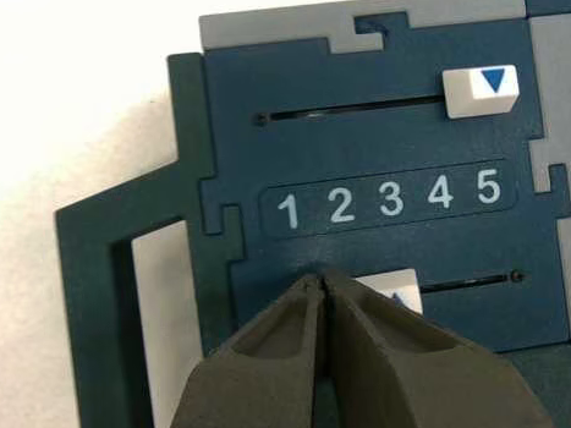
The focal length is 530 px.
Compare pixel [151, 273] with pixel [215, 119]: which one is closer to the camera? Tell me briefly. Answer: Pixel [215, 119] sits closer.
Any idea how far pixel [151, 273] is from pixel [158, 365]? (Unit: mm) Tell me briefly. Answer: ~41mm
How far off is pixel [525, 192] from whoever took this picture? (Unit: mm) Tell me briefly. Answer: Roughly 158mm.
Report the depth value at pixel [418, 56]. (Unit: mm) Tell me briefly. Answer: 156mm or so.
How far off is pixel [350, 11] from whoever took this picture? (Unit: mm) Tell me briefly. Answer: Close to 156mm.
How far back from the lens is pixel [158, 365]? (Unit: mm) Tell me briefly. Answer: It's roughly 236mm from the lens.
